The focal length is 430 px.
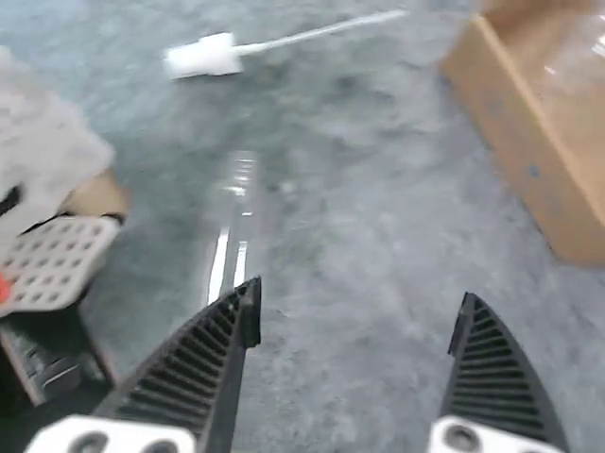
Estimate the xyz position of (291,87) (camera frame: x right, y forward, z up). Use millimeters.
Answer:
(-13, 288, 95)

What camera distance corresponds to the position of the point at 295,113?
28.4 centimetres

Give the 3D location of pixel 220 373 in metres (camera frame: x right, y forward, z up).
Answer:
(-0.020, 0.095, -0.033)

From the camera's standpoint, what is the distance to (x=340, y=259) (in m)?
0.269

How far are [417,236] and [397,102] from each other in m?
0.094

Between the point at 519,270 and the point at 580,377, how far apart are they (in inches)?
2.97

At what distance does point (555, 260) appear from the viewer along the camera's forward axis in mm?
287

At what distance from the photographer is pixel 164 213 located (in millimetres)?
265

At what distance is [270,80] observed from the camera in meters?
0.288

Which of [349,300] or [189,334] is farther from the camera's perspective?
[349,300]

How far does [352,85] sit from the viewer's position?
0.959ft

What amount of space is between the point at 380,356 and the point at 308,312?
2.02 inches

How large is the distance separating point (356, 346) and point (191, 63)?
0.695 ft

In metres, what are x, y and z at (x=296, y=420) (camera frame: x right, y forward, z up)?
(-0.009, 0.250, -0.113)

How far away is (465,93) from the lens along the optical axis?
0.292 meters

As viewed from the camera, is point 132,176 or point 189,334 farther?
point 132,176

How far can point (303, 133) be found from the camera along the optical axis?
0.926 feet

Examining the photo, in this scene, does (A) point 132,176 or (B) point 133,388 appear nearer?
(B) point 133,388

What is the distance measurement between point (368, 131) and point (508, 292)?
14.0 centimetres

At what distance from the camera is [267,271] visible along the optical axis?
26.4 cm

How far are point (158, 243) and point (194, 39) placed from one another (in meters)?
0.144
